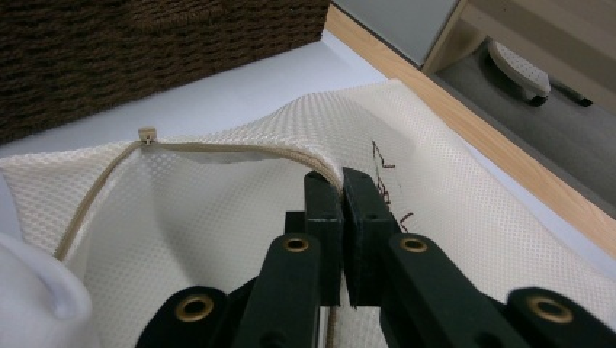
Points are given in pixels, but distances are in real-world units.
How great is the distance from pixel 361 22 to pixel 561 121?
42.11 inches

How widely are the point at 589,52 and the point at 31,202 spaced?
1.42m

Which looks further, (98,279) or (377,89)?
(377,89)

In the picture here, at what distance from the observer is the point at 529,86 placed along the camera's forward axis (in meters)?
1.48

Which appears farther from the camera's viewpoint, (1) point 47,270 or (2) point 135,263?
(2) point 135,263

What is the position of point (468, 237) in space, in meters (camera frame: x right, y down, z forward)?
(0.138, 0.054, 0.269)

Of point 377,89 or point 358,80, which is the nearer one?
point 377,89

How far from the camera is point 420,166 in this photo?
298 mm

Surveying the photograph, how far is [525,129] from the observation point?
54.98 inches

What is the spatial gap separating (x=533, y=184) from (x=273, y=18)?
34.7cm

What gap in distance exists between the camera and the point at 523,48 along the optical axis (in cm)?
115.1

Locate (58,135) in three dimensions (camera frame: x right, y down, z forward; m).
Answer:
(-0.203, -0.031, 0.256)

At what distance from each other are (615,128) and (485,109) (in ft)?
2.35

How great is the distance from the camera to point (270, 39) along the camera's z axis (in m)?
0.35

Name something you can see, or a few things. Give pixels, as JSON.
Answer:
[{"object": "mesh bag", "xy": [220, 218]}]

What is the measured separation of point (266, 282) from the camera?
60mm

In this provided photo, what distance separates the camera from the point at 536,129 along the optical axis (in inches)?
55.68

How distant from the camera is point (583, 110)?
1.58 m
